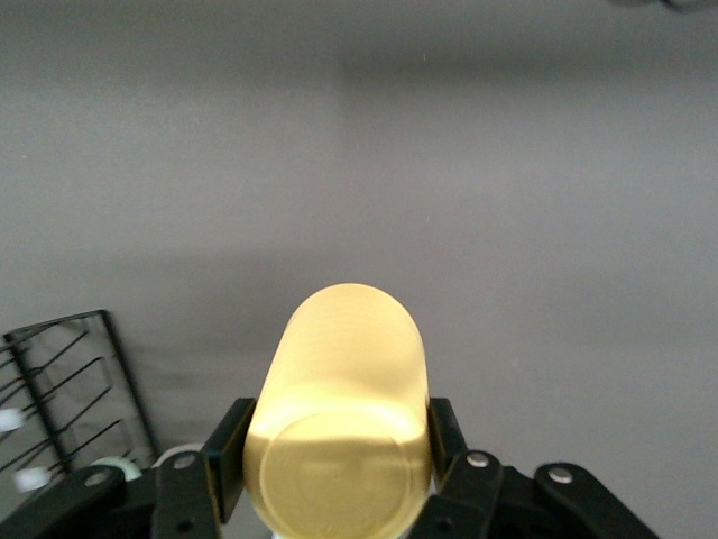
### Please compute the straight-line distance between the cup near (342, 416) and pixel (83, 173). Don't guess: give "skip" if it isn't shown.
roughly 48.6 centimeters

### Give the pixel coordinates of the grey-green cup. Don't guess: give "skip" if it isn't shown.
skip

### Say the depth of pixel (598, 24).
roughly 42.3 centimeters

